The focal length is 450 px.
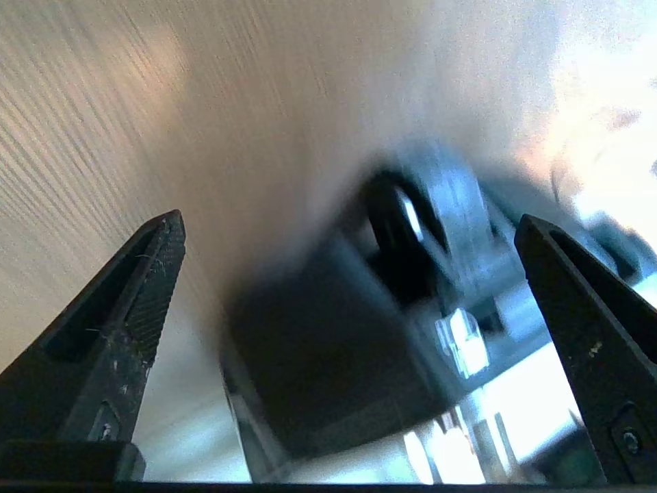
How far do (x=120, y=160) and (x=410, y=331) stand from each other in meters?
0.241

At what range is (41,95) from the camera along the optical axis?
0.742ft

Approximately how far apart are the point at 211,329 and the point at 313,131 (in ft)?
1.112

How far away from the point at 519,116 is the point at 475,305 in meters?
0.333

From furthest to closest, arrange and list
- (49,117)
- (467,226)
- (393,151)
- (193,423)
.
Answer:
(193,423) → (393,151) → (467,226) → (49,117)

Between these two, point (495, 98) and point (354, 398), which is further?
point (495, 98)

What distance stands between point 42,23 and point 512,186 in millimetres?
502

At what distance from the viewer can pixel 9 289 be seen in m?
0.325

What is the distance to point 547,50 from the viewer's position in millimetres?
482

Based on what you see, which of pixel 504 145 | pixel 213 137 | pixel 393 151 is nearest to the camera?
pixel 213 137

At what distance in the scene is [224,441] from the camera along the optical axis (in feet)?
3.143

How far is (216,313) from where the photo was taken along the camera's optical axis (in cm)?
56.7

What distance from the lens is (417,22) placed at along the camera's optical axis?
0.341 metres

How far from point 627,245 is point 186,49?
376 mm

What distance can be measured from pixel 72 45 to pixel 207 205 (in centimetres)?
17.8

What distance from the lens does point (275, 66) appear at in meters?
0.298

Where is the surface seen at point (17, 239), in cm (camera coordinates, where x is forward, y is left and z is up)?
(29.2, 20.9, 0.5)

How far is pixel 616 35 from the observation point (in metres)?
0.543

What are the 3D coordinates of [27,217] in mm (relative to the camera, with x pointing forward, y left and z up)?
(282, 196, 19)

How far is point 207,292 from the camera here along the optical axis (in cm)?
50.5

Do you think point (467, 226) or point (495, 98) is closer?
point (467, 226)

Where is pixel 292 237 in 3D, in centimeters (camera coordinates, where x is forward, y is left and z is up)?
(51.3, 4.2, 0.9)

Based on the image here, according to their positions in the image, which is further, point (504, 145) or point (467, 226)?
point (504, 145)
